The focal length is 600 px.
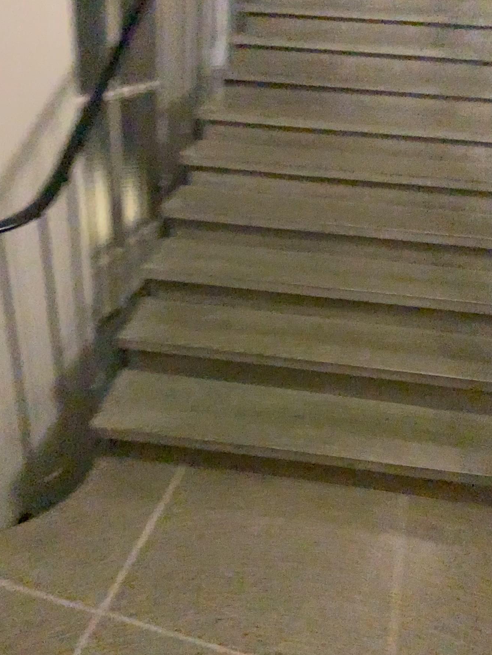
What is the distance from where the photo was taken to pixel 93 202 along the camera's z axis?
78.2 inches

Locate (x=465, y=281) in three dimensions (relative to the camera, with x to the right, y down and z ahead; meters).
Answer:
(0.88, -0.18, 2.41)

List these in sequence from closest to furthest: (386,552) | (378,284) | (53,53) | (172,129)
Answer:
(386,552)
(53,53)
(378,284)
(172,129)

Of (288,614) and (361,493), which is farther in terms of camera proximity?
(361,493)

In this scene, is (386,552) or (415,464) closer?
(386,552)

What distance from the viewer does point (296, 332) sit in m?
2.30

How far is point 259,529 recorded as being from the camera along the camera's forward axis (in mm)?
1830

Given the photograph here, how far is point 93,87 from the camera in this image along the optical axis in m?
2.56

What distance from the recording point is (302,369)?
2235 millimetres

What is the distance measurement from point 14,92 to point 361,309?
148 cm

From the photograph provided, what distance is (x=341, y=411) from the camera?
2.15 metres

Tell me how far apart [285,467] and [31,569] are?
33.1 inches

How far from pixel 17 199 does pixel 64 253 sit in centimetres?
32

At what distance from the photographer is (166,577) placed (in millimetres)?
1650

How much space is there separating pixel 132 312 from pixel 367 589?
129 centimetres

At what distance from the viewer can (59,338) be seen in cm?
251

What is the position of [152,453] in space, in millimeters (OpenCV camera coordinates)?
(-325, 439, 2093)

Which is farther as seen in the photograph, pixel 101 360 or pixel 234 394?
pixel 101 360

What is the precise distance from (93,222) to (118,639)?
1243mm

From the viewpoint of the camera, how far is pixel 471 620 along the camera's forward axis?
5.25ft

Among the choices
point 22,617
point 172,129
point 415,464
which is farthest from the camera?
point 172,129

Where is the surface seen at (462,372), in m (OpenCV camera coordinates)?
(0.79, 0.16, 2.21)

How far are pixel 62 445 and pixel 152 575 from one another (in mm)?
1223
